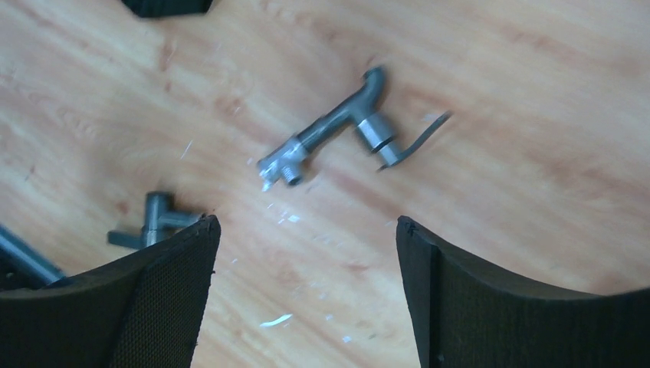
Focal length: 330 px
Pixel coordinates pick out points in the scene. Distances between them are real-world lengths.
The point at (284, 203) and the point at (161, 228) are 0.127 m apart.
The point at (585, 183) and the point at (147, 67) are 0.414 m apart.
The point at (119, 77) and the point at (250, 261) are 0.240 m apart.
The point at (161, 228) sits 0.327 m from the camera.
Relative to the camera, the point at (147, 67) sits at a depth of 0.338 m.
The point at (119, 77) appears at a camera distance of 0.348 m.
